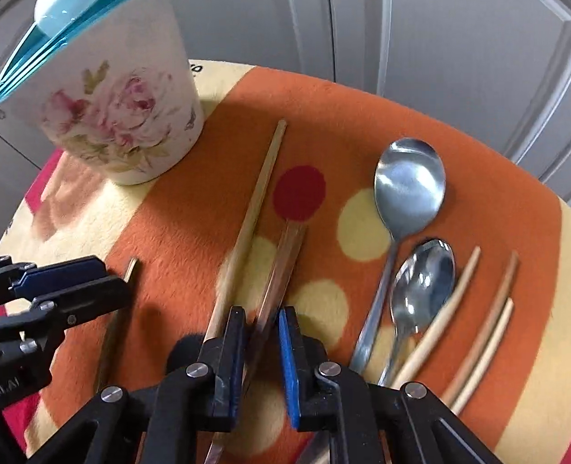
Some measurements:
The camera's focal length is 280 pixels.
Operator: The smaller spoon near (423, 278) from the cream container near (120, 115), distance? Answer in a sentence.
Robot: The cream container near (120, 115) lies at a distance from the smaller spoon near (423, 278) of about 16.4 cm.
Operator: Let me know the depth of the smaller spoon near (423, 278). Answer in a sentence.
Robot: Measured from the camera, the smaller spoon near (423, 278) is 11.3 cm away.
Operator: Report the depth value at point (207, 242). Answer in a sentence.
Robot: Relative to the camera, point (207, 242) sits at a depth of 14.7 cm.
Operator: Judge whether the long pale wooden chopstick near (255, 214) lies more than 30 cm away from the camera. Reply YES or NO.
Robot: NO.
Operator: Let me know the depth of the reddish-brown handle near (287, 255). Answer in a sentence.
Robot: Measured from the camera, the reddish-brown handle near (287, 255) is 13.6 cm away.
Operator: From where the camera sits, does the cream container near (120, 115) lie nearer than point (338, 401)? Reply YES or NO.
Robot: NO.
